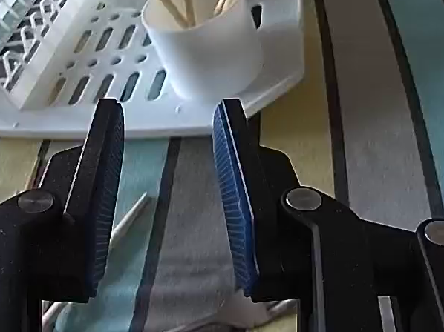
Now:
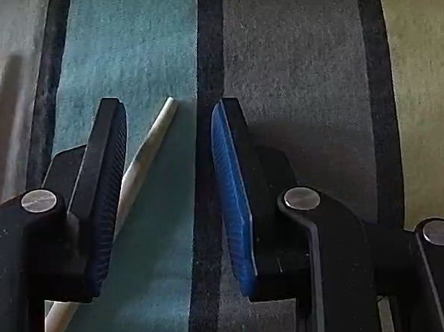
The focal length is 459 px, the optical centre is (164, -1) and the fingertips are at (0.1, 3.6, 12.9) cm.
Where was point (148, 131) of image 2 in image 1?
[131, 209]
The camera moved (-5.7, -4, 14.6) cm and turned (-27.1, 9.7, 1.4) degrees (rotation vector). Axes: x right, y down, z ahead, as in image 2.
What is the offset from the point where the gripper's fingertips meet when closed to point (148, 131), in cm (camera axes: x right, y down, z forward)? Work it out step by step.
In image 1: (131, 209)
Lens distortion: too large to triangulate
Depth by eye: about 12.9 cm
Right of the camera = (x - centre x) * depth / focal length = (148 - 164) * 12.9 / 459 = -0.4 cm
Down from the camera = (y - centre y) * depth / focal length = (131 - (-1)) * 12.9 / 459 = 3.7 cm
From the fingertips = (right, down, depth) - fingertips = (-0.4, 3.7, 12.9) - (0.1, 3.6, 12.9) = (-0.5, 0.1, 0.0) cm
Between the fingers? yes
